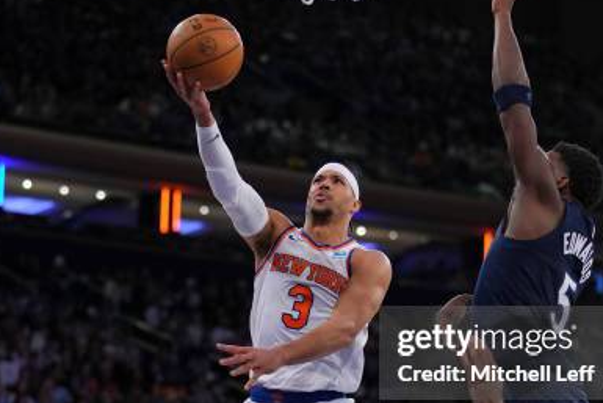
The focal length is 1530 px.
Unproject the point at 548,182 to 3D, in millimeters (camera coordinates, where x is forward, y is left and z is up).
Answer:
(6566, -1061, 80)

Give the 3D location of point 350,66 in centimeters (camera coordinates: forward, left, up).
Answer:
(3185, -101, 280)

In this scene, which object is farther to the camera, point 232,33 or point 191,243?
point 191,243

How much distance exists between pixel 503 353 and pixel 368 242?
82.6 feet

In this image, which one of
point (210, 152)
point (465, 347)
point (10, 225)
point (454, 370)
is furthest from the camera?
point (10, 225)

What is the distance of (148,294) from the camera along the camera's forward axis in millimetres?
27043

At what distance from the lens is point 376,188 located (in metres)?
28.2

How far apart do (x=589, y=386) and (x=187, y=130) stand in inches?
342

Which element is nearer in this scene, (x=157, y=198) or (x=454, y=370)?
(x=454, y=370)

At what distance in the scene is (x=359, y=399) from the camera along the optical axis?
83.7ft

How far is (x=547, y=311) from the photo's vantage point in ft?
22.2

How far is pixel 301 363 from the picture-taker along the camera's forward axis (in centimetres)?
718

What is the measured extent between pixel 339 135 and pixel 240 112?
1980mm

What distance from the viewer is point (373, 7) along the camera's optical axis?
35249 millimetres

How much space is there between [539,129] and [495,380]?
2563 cm

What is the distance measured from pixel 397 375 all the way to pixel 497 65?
733 inches

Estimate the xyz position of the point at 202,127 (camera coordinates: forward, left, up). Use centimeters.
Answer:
(749, 48, 36)

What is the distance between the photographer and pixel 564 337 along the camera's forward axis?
738 cm

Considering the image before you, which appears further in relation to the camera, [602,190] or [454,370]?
[454,370]

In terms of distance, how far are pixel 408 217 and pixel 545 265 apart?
2223cm

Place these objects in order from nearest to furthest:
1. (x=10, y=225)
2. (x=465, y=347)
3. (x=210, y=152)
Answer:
(x=465, y=347), (x=210, y=152), (x=10, y=225)

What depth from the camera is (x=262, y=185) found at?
27423 mm

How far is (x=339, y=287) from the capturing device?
764 centimetres
